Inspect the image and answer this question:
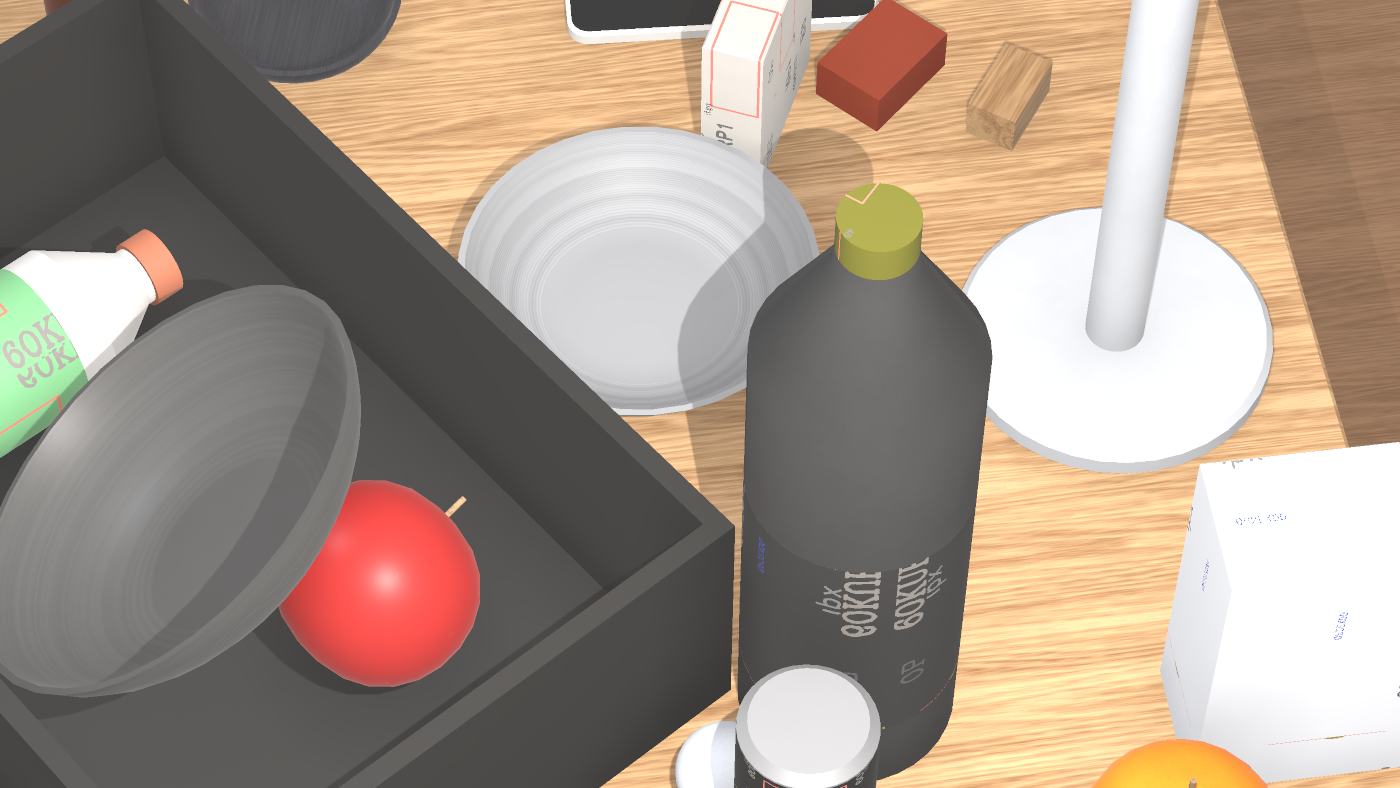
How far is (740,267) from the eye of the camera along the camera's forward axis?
5.732ft

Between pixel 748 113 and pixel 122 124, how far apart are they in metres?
0.273

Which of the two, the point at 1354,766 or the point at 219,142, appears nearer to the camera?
the point at 1354,766

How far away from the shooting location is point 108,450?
1635 millimetres

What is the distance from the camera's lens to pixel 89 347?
166.3cm

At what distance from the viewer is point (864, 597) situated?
149.3cm

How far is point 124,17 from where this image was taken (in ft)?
5.579

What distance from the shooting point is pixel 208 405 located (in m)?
1.628

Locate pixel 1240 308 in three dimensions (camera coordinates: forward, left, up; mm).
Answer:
(1727, -232, 37)

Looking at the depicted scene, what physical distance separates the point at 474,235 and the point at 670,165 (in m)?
0.097

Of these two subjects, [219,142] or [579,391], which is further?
[219,142]

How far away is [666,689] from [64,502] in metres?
0.258

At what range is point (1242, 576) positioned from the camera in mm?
1485

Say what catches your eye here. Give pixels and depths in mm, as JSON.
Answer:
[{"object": "bottle", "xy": [864, 471], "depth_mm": 1425}]

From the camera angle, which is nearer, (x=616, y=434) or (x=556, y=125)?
(x=616, y=434)

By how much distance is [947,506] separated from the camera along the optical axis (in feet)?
4.803

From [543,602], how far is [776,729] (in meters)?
0.211

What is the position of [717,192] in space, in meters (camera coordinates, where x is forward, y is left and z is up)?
(1.759, -0.008, 0.088)
